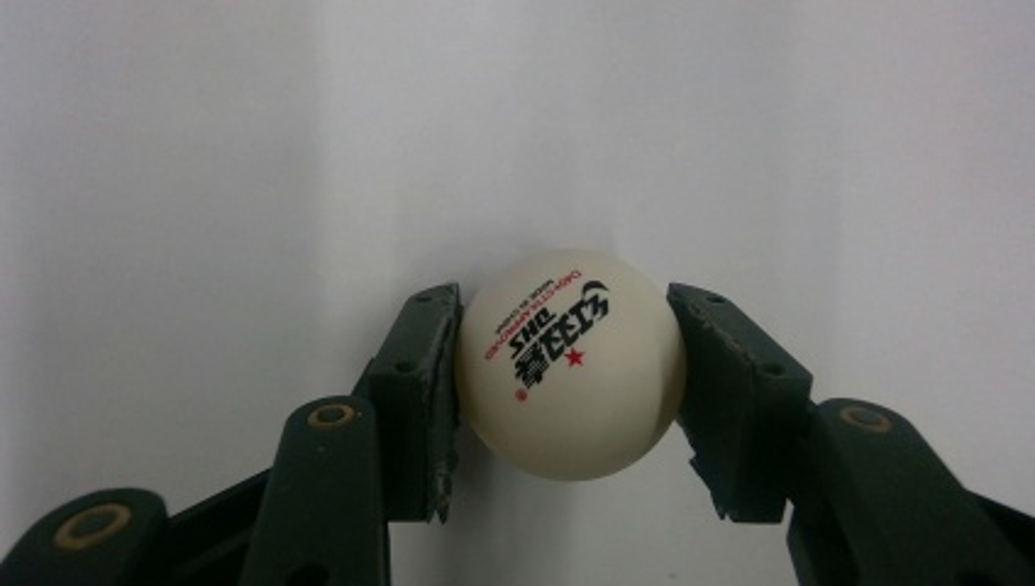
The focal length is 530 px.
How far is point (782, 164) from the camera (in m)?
0.13
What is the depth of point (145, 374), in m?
0.11
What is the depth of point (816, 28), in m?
0.13
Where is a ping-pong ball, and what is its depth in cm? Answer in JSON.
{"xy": [569, 350], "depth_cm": 6.7}
